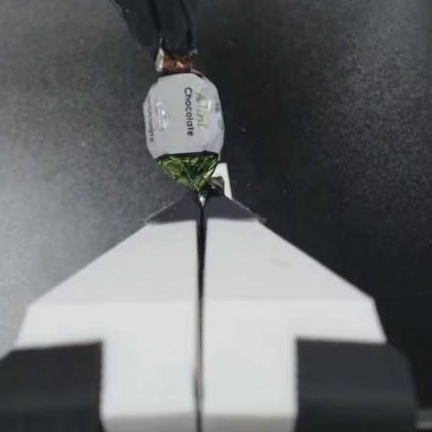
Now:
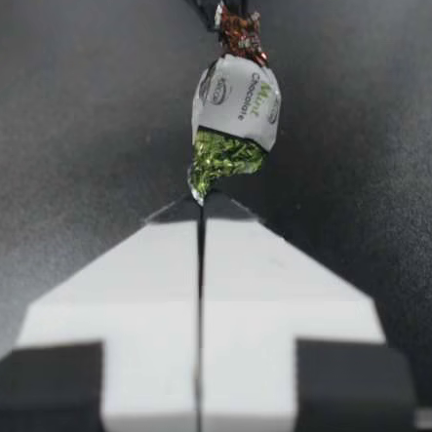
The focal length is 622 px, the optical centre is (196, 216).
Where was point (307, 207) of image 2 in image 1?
[252, 130]
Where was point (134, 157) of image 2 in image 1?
[66, 61]
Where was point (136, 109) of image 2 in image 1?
[67, 2]
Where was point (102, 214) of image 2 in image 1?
[32, 125]
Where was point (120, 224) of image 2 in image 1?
[51, 138]
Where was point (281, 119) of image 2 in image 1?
[229, 26]
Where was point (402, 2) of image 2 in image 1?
out of view
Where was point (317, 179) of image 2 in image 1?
[264, 99]
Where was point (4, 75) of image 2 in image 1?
out of view
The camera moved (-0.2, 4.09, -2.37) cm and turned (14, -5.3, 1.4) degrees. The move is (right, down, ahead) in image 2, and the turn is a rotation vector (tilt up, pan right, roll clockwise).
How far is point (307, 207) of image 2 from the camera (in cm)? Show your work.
Match in image 1: (252, 130)
Lens distortion: small
Corrected for the turn = (252, 130) rotated by (-14, 5.3, -1.4) degrees = (310, 281)
Parallax in y = 281 - 207 = 74 px
Pixels from centre = 281 - 216 = 65 px
Depth = (focal length · move down - pixels from centre · move ahead) / parallax = (622 · 4.09 - 65 · (-2.37)) / 74 = (2543.98 - (-154.05)) / 74 = 2698.03 / 74 = 36.5 cm
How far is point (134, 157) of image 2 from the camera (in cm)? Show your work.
Match in image 1: (66, 61)
Lens distortion: small
Corrected for the turn = (66, 61) rotated by (-14, 5.3, -1.4) degrees = (126, 220)
Parallax in y = 220 - 157 = 63 px
Pixels from centre = 220 - 216 = 4 px
Depth = (focal length · move down - pixels from centre · move ahead) / parallax = (622 · 4.09 - 4 · (-2.37)) / 63 = (2543.98 - (-9.48)) / 63 = 2553.46 / 63 = 40.5 cm
